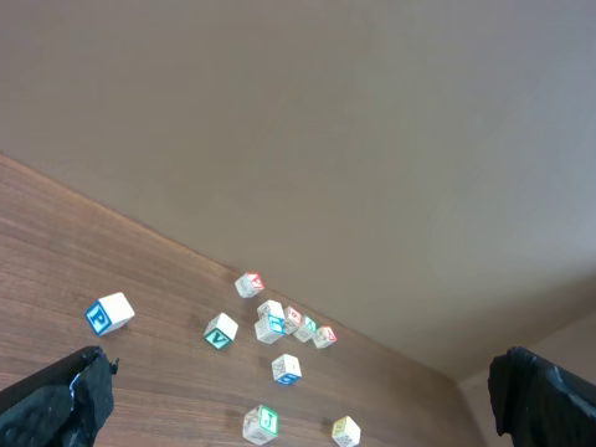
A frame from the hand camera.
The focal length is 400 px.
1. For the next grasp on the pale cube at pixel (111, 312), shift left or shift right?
left
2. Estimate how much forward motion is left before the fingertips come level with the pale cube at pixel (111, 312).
25.6 centimetres forward.
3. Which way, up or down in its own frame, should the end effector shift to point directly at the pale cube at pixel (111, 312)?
Down.
